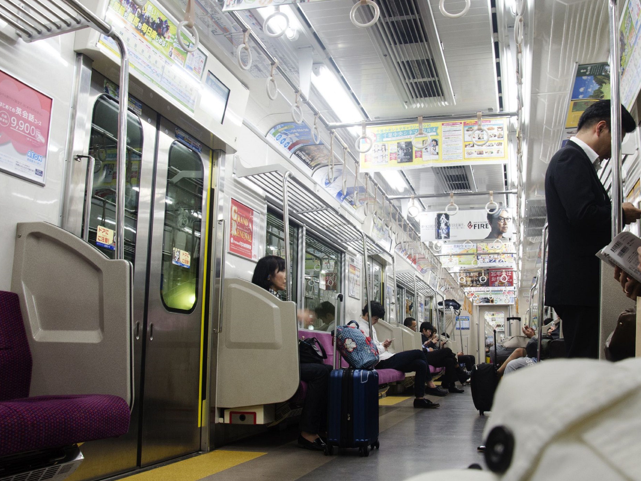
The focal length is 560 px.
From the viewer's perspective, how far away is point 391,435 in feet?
15.9

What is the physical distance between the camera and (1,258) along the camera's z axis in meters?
2.53

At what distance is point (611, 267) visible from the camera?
6.25 feet

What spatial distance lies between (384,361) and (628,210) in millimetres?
5304

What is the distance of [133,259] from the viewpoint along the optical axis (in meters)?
3.50

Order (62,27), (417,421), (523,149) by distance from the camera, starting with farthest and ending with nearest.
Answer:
(523,149) > (417,421) > (62,27)

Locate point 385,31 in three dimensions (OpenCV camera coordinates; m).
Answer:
(0.60, -1.92, 5.13)

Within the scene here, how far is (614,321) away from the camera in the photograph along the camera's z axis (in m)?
1.90

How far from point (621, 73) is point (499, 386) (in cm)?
334

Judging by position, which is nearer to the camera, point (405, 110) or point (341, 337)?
point (341, 337)

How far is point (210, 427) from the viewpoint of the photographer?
4107 mm

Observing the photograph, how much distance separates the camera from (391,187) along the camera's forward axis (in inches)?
407

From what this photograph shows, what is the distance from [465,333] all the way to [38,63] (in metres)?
21.8

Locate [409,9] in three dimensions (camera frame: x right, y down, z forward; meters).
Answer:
(0.77, -1.99, 4.80)

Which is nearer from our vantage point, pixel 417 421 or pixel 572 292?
pixel 572 292

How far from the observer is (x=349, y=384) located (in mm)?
4058

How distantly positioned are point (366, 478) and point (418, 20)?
3783mm

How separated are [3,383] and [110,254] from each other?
1082 millimetres

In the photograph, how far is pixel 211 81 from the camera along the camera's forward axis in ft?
13.6

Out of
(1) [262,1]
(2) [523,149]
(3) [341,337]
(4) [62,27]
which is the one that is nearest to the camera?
(4) [62,27]

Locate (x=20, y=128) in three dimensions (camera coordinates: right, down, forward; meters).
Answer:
(-1.40, -0.52, 2.66)

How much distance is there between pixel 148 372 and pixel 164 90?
1.80 metres
